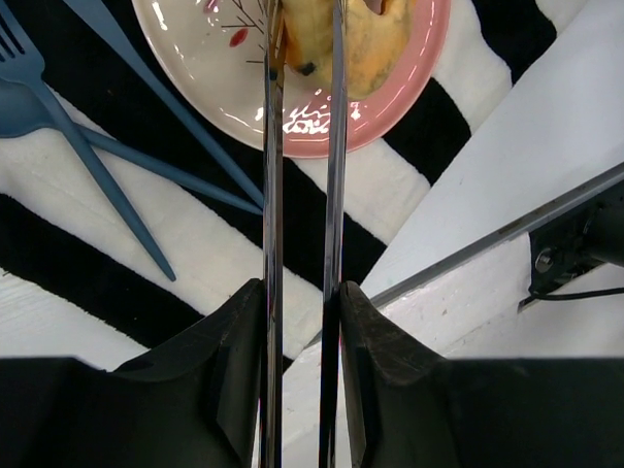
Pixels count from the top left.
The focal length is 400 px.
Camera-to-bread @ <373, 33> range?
8.0 inches
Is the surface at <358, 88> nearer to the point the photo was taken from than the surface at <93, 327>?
Yes
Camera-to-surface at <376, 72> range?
8.3 inches
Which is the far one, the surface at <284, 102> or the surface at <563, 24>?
The surface at <563, 24>
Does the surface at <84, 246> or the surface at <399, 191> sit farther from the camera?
The surface at <399, 191>
